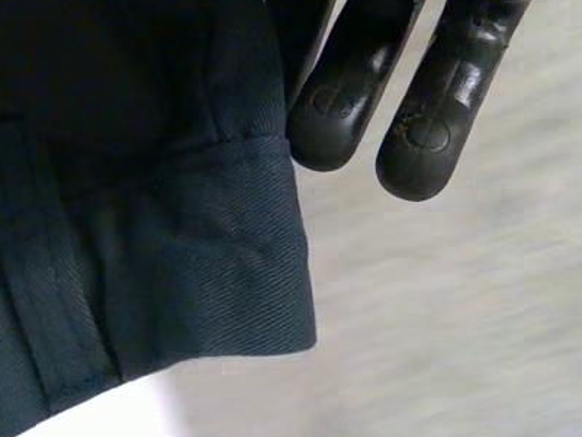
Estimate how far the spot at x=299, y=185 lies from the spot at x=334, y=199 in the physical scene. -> approx. 37 mm
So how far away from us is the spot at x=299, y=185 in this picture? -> approx. 572 mm
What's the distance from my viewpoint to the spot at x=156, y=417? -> approx. 583 mm
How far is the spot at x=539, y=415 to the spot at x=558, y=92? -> approx. 294 mm
